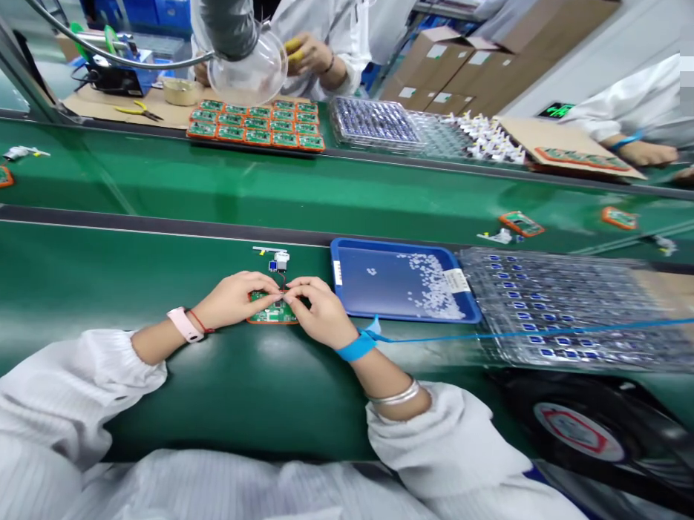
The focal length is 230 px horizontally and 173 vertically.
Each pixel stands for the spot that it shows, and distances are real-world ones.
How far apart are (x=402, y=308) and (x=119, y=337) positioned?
384 millimetres

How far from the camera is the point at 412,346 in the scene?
1.303ft

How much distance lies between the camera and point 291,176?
1.985 ft

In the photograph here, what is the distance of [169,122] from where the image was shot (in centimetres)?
42.8

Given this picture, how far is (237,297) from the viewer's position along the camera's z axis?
0.25m

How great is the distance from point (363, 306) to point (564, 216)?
286.5 centimetres

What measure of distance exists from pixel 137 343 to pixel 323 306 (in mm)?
211

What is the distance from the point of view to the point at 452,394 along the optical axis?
0.983ft

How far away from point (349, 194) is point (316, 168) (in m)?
0.13

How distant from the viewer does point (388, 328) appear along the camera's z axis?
0.39m

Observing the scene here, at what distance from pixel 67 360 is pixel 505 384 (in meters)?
0.52

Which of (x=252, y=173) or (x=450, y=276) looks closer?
(x=450, y=276)

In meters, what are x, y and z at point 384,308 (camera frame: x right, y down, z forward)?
(0.051, 0.098, 0.397)

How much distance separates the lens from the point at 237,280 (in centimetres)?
25.6

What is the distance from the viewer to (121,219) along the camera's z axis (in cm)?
28.0

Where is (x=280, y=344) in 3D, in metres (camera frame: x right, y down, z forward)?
(-0.085, 0.150, 0.300)

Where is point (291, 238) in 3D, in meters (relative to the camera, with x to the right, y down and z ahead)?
(-0.094, -0.051, 0.398)

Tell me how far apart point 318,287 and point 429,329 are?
20.1cm

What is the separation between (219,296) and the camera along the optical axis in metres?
0.24
